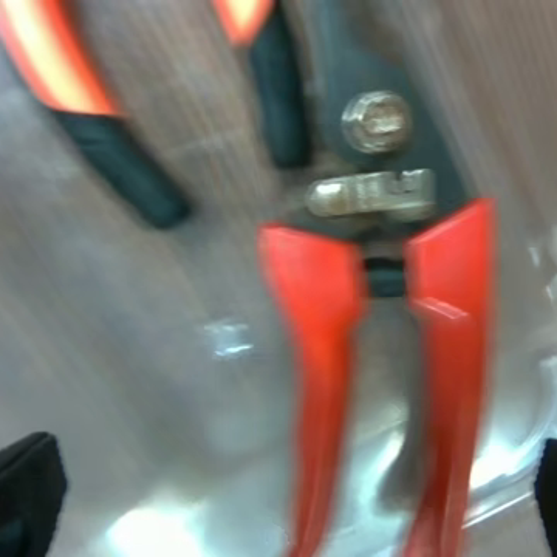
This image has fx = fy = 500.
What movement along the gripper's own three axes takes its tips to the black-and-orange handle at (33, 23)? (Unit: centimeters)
5.3 cm left / 7.6 cm up / 3.8 cm forward
